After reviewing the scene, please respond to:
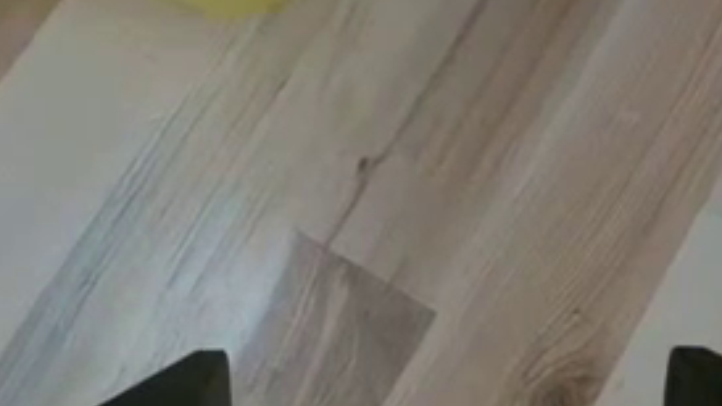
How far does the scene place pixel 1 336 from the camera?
0.213 meters

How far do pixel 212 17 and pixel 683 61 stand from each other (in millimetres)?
127

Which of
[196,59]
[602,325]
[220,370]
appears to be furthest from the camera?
[196,59]

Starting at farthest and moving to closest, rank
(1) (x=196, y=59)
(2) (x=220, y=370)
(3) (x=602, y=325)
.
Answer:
(1) (x=196, y=59)
(3) (x=602, y=325)
(2) (x=220, y=370)

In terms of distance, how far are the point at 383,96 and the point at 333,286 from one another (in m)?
0.052

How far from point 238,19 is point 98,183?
0.188 ft

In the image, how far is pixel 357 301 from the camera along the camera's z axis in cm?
21.2

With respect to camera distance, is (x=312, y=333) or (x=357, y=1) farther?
(x=357, y=1)

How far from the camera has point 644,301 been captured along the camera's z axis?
8.27 inches

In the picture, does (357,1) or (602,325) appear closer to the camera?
(602,325)

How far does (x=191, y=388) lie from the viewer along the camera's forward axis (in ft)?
0.301

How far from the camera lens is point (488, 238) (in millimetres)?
216

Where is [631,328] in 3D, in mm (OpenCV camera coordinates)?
(67, 31, 209)

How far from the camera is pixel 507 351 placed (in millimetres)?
208

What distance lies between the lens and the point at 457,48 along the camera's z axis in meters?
0.230

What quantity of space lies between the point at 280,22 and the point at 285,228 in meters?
0.057

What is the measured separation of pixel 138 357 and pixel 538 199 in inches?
4.25

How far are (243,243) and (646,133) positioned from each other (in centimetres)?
10.8

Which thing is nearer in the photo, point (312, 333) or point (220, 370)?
point (220, 370)

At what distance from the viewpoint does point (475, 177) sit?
220 mm

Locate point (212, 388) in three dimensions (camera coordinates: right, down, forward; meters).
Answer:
(-0.017, 0.021, 0.097)

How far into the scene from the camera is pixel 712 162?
0.219 meters

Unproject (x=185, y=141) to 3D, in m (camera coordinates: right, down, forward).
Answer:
(-0.046, -0.016, 0.225)
